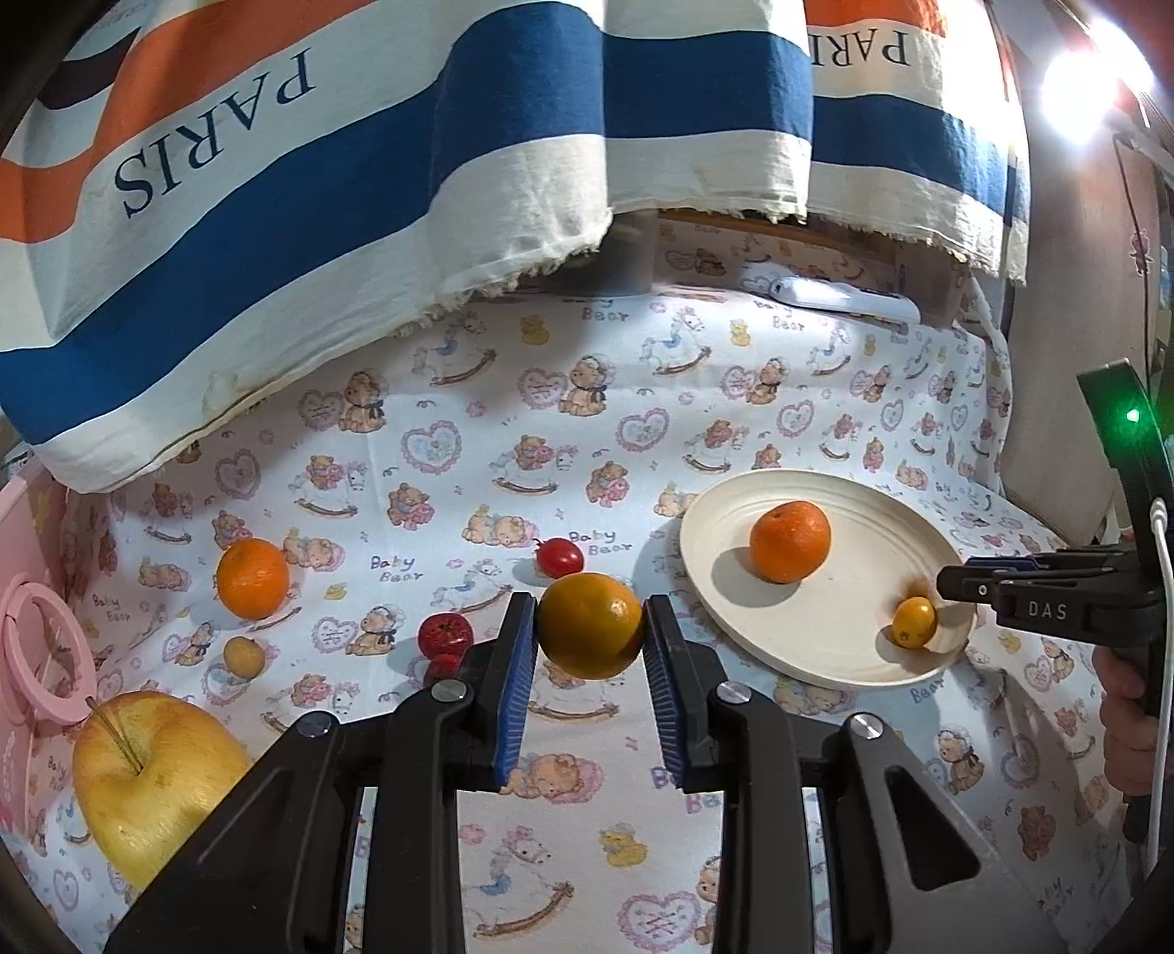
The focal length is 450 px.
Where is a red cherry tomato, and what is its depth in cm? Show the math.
Location: (556, 558)
Opposite edges: (536, 564), (580, 550)
Size in pixels = √((580 - 536)² + (564 - 550)²) = 46 px
True size ≈ 2.6 cm
Distance from the camera = focal length × true size / size in pixels = 450 × 2.6 / 46 = 25.4 cm
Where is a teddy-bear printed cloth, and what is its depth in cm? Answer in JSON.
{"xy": [405, 475], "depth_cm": 25.8}
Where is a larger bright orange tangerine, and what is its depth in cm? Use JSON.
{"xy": [792, 534], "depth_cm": 22.2}
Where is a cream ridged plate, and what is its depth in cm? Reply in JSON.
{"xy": [821, 627], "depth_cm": 21.1}
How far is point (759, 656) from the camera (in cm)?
18.0
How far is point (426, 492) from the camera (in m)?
0.267
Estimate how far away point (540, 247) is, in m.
0.144
